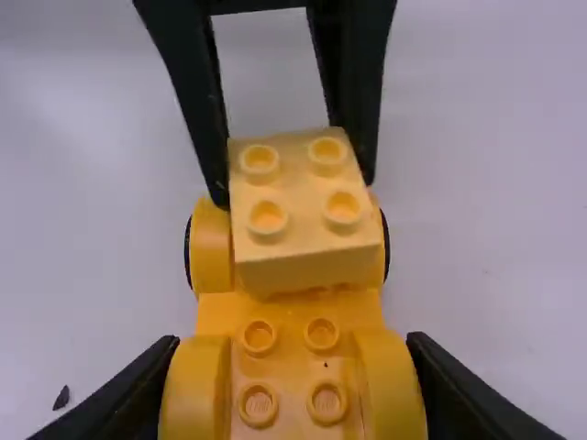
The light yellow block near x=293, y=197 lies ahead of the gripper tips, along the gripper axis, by 11 mm.
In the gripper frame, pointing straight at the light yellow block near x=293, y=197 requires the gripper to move up.
